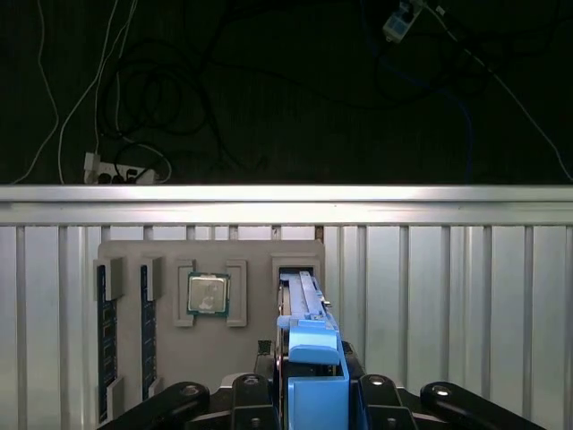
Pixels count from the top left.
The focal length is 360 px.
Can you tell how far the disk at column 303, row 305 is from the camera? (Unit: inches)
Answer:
around 7.1 inches
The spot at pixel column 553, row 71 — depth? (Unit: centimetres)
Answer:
around 118.1 centimetres
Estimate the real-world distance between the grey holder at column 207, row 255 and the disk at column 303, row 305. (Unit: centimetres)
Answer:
around 16.2 centimetres
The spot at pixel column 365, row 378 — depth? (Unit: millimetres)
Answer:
around 114 millimetres
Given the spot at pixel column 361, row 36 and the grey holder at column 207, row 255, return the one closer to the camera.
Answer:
the grey holder at column 207, row 255
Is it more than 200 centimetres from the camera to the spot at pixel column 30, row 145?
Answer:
no
